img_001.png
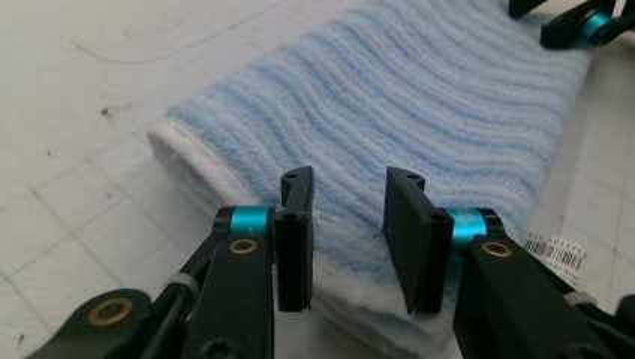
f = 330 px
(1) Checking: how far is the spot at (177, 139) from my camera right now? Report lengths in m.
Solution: 0.101
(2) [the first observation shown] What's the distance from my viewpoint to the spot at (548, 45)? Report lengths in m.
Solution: 0.203
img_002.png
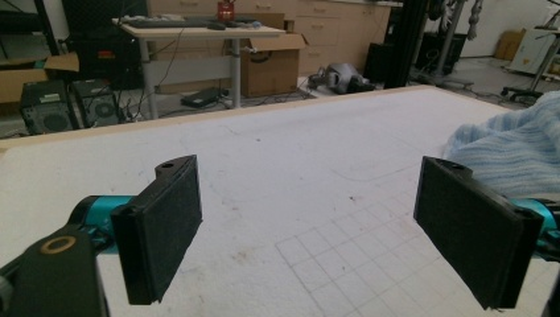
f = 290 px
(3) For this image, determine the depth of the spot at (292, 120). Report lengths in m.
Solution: 0.454
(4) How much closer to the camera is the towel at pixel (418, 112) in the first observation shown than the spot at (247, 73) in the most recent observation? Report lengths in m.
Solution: 2.169
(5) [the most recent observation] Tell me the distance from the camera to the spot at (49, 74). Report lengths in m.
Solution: 2.031
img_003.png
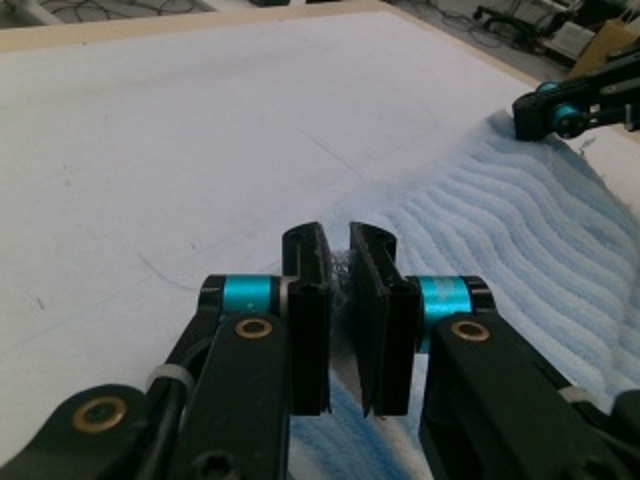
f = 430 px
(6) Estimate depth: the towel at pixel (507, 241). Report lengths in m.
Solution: 0.229
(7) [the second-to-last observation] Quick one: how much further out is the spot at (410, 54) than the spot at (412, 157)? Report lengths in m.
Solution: 1.198
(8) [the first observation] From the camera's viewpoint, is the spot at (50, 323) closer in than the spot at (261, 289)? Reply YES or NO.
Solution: NO
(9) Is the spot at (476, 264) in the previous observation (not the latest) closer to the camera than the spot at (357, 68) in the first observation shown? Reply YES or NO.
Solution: YES
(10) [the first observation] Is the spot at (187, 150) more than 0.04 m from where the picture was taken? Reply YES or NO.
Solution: YES
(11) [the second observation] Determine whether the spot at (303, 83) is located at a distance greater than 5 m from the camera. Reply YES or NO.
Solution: NO
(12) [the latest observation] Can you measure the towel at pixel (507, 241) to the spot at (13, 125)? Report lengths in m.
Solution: 0.266
